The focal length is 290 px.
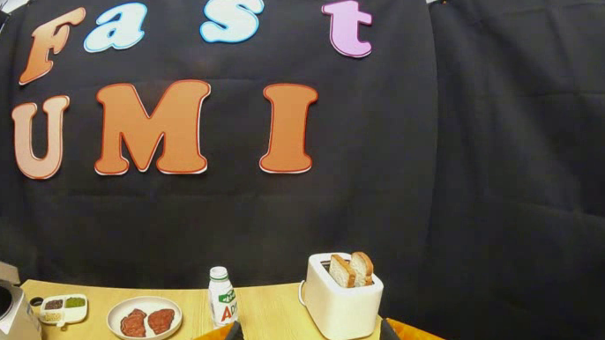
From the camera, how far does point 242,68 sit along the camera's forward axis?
0.819 m

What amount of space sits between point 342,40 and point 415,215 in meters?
0.780

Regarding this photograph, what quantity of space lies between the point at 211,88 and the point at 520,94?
96.0 centimetres

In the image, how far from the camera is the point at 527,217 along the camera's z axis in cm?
62.8

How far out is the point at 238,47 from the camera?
0.807 m

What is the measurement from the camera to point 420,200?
101.9 centimetres

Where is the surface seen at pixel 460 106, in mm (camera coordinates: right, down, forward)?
(564, -278, 889)

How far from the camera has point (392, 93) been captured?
947 mm

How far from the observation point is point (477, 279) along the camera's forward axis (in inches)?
29.38

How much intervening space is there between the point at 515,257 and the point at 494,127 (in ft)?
1.559

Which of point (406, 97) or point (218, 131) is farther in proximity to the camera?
point (406, 97)

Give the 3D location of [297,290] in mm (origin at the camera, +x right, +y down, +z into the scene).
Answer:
(-16, 385, 737)

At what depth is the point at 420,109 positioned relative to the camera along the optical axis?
38.56 inches

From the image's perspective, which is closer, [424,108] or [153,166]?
[153,166]

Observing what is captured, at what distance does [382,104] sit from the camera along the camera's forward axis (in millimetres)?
943

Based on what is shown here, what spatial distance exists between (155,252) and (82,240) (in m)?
0.292

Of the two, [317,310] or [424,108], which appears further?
[424,108]
